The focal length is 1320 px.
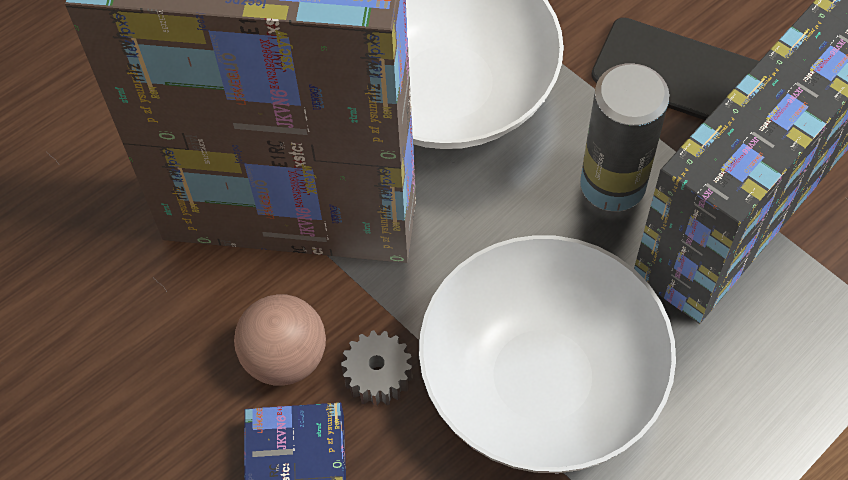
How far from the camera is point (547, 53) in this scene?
3.548ft

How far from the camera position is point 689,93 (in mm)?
1092

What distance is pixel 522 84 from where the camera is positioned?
1093mm

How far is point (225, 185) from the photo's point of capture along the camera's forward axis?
0.955 m

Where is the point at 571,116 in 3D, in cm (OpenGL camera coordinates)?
(12.2, 10.2, -109.3)

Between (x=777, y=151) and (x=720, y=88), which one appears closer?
(x=777, y=151)

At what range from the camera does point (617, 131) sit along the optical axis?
94.6 cm

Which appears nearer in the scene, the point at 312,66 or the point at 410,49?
the point at 312,66

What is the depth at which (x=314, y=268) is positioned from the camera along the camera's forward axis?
1.032 m

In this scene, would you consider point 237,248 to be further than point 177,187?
Yes

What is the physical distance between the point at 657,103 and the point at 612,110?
0.033 metres

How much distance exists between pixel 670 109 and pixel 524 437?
0.316m

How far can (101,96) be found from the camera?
3.651 ft

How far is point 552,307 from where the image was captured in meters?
1.003

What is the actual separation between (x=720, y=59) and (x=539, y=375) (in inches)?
12.83

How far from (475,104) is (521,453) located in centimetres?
30.9

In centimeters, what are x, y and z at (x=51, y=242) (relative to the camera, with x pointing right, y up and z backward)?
(-29.6, -0.2, -104.8)
